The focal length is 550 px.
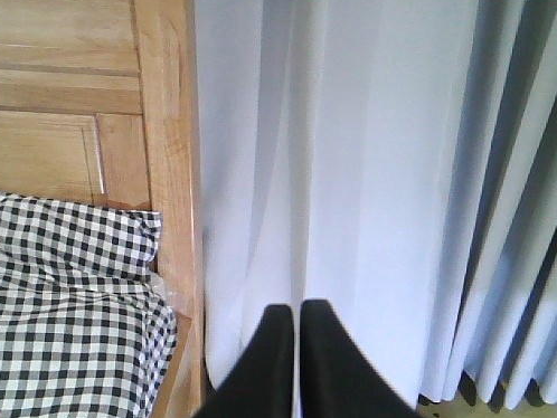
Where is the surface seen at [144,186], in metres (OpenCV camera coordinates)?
(-0.192, -0.033, 0.806)

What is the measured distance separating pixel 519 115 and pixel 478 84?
0.095 m

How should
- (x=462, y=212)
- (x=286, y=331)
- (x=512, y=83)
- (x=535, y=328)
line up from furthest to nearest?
(x=535, y=328)
(x=462, y=212)
(x=512, y=83)
(x=286, y=331)

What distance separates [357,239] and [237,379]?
846 millimetres

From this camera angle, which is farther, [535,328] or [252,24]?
[535,328]

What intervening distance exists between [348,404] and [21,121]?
789 millimetres

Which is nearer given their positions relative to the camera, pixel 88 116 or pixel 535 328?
pixel 88 116

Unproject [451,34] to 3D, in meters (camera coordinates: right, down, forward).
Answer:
(0.245, -0.248, 0.779)

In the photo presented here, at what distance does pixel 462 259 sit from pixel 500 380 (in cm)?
40.7

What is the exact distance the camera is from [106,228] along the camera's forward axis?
79.9 centimetres

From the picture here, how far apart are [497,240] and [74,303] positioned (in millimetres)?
743

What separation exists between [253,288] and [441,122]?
0.416m

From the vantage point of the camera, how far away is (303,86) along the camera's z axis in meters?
0.789

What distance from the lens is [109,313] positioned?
2.274 ft

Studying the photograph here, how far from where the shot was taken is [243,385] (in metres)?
0.085

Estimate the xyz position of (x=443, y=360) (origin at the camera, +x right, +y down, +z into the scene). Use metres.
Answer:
(0.350, 0.322, 1.177)

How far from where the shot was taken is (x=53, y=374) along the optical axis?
62.5 centimetres

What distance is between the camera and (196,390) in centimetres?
98.7

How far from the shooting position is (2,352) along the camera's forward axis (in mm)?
634

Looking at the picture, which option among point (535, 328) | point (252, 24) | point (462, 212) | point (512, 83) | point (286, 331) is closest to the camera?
point (286, 331)

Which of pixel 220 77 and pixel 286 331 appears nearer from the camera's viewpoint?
pixel 286 331

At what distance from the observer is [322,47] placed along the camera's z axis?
75.0 centimetres

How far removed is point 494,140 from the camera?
95.9 cm
